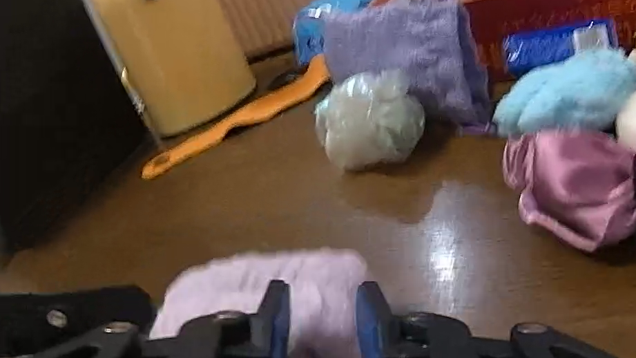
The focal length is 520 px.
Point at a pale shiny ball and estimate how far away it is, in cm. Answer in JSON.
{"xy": [369, 119], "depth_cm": 31.3}
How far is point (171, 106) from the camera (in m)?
0.57
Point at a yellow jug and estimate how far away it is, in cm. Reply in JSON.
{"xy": [162, 19], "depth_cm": 52.7}
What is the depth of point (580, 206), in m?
0.19
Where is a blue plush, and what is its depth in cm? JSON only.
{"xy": [563, 92], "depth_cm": 23.9}
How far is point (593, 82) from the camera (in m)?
0.23
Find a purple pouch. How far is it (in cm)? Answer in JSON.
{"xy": [404, 50], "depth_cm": 33.0}
